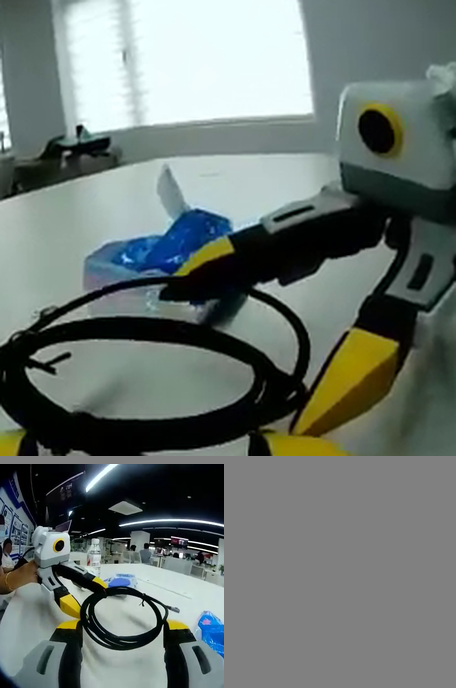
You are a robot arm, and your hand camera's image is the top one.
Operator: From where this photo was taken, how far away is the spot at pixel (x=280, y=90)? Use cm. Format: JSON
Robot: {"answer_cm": 220.4}
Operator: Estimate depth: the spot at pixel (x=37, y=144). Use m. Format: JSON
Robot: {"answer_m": 2.870}
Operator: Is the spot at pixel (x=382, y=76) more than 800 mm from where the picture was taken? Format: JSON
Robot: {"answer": true}
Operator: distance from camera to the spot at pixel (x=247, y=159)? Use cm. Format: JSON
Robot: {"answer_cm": 146.4}
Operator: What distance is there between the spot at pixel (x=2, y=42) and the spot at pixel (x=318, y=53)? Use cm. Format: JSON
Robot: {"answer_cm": 265.3}
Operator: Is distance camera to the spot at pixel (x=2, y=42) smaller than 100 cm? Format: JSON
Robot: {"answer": false}
